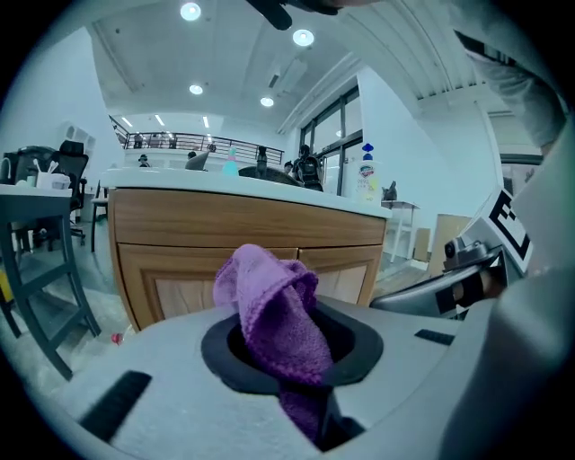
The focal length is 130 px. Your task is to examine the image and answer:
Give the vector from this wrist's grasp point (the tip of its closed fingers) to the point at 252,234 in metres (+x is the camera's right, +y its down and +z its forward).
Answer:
(-0.056, -0.043, 0.078)

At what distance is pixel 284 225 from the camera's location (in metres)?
0.206

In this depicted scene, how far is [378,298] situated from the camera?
4.25 inches

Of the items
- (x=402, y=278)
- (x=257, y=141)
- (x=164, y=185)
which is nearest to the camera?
(x=164, y=185)

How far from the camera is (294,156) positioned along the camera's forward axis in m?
5.496

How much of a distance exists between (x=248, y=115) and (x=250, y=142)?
1196 mm

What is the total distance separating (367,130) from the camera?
7.692 ft

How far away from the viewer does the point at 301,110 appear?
4.319 metres

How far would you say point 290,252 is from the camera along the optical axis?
21.7 cm

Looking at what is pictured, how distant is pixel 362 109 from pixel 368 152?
359.8cm

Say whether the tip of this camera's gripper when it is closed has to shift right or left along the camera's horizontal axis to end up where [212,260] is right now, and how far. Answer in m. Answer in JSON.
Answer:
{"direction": "left", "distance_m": 0.110}

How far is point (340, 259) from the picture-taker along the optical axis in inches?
10.56

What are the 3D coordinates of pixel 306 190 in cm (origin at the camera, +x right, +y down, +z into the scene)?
(3.2, -5.9, 21.3)

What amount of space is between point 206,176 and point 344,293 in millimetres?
372

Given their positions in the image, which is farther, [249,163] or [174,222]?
[249,163]

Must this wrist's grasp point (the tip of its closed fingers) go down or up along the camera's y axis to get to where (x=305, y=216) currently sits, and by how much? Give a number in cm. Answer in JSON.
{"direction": "up", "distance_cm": 7.2}

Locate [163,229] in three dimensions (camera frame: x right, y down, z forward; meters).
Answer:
(-0.156, 0.003, 0.136)

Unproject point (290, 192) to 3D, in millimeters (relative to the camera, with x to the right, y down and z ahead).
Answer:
(5, -53, 202)

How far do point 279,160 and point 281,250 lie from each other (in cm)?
670.3

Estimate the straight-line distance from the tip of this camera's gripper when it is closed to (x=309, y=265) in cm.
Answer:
13.0

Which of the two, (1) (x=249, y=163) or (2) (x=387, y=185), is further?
(1) (x=249, y=163)

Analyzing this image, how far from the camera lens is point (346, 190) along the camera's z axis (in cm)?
339.7

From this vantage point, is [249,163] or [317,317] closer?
[317,317]

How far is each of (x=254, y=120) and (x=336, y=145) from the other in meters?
4.081

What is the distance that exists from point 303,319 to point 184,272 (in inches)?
6.75

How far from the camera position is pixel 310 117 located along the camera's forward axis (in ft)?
14.609

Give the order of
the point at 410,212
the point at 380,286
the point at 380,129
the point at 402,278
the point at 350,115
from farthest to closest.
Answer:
the point at 350,115
the point at 380,129
the point at 410,212
the point at 402,278
the point at 380,286
